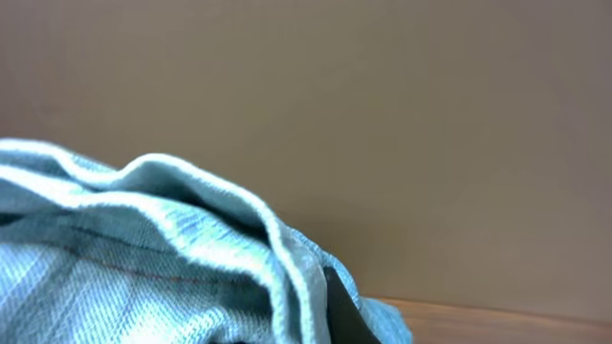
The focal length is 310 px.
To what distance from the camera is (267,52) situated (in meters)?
0.268

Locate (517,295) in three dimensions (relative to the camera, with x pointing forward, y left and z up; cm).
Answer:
(51.5, -35.4, -20.6)

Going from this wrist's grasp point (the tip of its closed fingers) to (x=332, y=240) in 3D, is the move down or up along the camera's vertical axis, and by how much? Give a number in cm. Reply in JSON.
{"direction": "down", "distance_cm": 5.5}

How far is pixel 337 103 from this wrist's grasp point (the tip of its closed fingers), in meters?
0.224

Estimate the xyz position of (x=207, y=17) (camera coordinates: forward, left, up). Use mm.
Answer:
(250, 81, 126)

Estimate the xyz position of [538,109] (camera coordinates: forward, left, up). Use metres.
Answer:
(0.292, -0.220, 0.060)

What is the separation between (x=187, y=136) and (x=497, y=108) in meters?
0.309

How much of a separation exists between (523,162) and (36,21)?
1.551 feet

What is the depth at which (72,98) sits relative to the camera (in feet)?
1.013

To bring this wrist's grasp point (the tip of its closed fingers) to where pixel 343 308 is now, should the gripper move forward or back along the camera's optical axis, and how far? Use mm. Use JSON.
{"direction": "back", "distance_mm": 28}

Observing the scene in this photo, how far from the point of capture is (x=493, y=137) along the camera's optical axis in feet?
1.016

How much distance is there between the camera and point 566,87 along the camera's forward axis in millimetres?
279

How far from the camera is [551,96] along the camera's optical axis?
0.282 metres

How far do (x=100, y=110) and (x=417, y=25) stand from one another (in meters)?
0.313

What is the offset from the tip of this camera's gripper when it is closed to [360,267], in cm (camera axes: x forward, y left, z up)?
(36.2, -8.0, -10.5)

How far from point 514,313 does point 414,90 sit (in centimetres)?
50.6

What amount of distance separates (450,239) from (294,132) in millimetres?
260

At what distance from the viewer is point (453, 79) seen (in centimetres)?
27.3

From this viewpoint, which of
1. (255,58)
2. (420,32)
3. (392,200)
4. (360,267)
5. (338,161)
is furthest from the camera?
(360,267)

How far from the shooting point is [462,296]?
1.693ft

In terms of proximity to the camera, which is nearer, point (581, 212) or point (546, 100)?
point (546, 100)

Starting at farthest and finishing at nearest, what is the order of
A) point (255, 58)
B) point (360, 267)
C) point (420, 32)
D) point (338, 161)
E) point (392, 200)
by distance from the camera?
1. point (360, 267)
2. point (392, 200)
3. point (338, 161)
4. point (255, 58)
5. point (420, 32)

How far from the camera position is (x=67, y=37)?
264 millimetres

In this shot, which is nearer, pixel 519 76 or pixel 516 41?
pixel 516 41

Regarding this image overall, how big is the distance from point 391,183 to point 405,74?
0.123 metres

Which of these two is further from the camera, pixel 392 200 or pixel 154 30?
pixel 392 200

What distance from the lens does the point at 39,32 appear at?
26.1 centimetres
